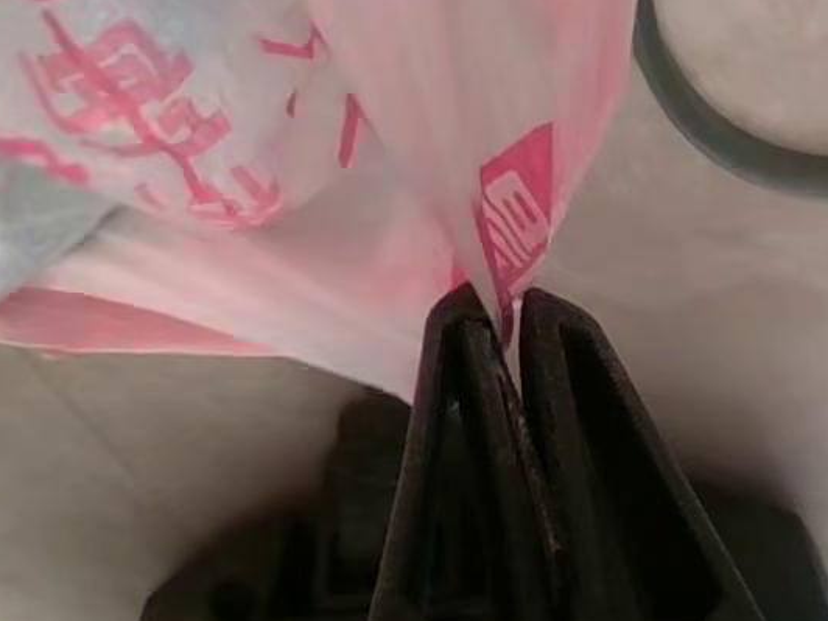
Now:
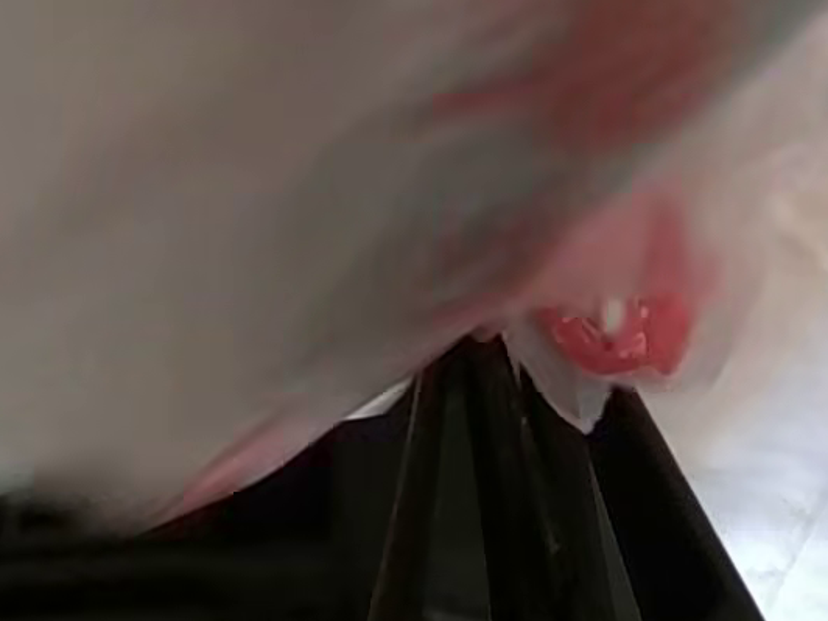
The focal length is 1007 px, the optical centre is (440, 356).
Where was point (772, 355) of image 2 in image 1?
out of view
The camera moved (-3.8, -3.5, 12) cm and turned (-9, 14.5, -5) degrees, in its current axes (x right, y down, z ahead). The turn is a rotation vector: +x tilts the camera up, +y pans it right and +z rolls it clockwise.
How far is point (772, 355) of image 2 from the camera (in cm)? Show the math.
Match in image 1: out of view, so can't triangulate
Estimated depth ≈ 58.5 cm
